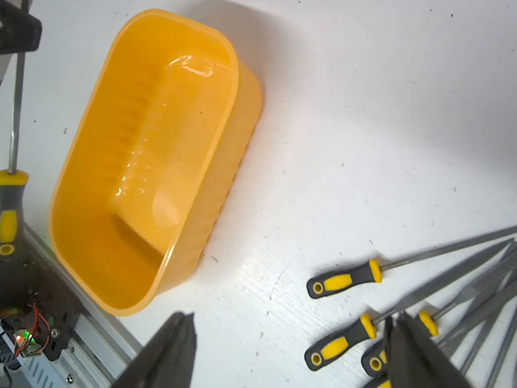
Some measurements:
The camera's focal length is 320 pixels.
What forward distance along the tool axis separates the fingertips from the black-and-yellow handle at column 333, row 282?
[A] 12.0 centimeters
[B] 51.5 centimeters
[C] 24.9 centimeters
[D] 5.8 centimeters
A
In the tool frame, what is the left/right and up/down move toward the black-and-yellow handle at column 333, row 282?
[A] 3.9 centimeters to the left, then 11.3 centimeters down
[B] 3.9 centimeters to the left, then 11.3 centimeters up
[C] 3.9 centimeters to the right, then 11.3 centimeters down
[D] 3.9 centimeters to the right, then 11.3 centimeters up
C
